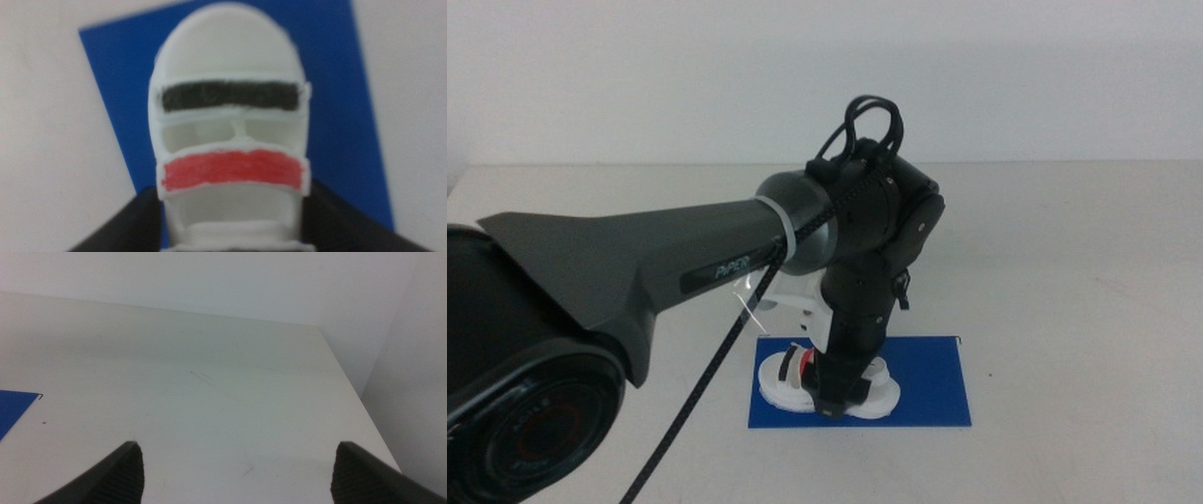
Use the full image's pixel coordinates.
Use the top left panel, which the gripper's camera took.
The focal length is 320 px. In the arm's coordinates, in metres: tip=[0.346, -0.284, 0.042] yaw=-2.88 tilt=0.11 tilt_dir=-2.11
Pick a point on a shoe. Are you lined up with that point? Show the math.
Shoe: at (230, 120)
Where the gripper would land: (229, 187)
Offset right in the image ~ -0.001 m
Offset up in the image ~ 0.038 m
Image right, in the arm's axes = (cos(yaw), sin(yaw)) = (cos(-2.88), sin(-2.88)) = (-0.966, -0.259)
Image up, in the arm's axes = (-sin(yaw), cos(yaw)) = (0.259, -0.966)
Move = offset right * image right + offset up * image up = -0.001 * (-0.966, -0.259) + 0.038 * (0.259, -0.966) = (0.011, -0.036) m
Target = tip + move = (0.346, -0.284) + (0.011, -0.036) = (0.357, -0.320) m
Length of the move = sqrt(0.011**2 + (-0.036)**2) = 0.038 m
Lined up (within 0.02 m)? 0.038 >= 0.02, so no
